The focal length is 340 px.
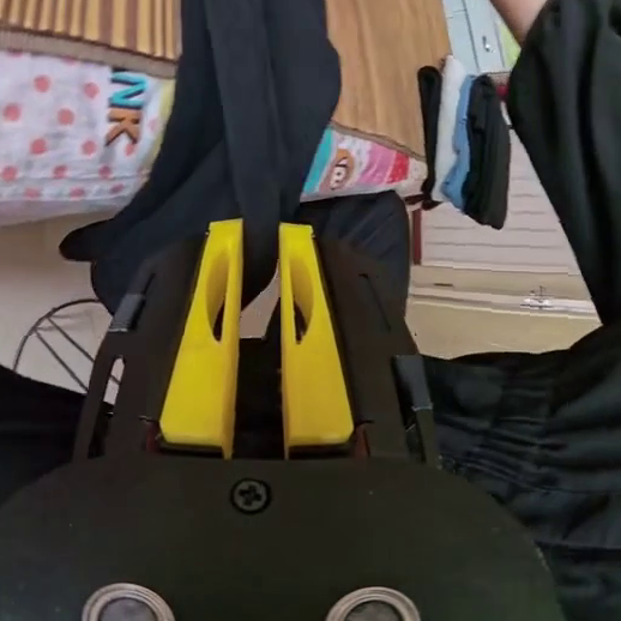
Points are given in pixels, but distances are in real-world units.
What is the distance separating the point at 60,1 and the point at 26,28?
44 millimetres

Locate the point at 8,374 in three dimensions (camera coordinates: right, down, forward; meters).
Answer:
(-0.344, 0.097, 0.298)

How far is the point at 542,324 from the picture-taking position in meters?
2.477

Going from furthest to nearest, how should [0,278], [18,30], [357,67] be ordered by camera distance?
1. [0,278]
2. [357,67]
3. [18,30]

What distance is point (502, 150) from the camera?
1.133m

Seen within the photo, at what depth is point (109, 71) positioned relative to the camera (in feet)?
0.692

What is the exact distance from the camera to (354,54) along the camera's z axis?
608 mm

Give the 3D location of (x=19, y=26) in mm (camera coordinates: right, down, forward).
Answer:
(-218, -201, 127)

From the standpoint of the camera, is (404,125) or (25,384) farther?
(404,125)

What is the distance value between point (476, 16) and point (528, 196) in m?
1.950

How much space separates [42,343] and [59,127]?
1.158 meters

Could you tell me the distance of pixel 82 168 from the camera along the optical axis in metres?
0.246

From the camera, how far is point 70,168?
0.236m

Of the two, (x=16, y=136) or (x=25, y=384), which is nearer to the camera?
(x=16, y=136)

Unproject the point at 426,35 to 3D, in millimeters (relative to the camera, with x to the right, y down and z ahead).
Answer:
(560, -1163, 1117)

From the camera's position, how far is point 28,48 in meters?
0.143

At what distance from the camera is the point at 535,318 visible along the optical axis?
8.426ft

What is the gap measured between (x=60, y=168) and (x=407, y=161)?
38.52 inches

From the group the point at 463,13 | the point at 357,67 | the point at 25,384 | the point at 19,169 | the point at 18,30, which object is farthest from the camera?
the point at 463,13

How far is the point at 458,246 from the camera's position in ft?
12.416

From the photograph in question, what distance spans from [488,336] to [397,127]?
2308 millimetres

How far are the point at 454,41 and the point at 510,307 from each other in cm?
253.8

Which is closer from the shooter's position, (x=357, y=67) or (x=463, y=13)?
(x=357, y=67)
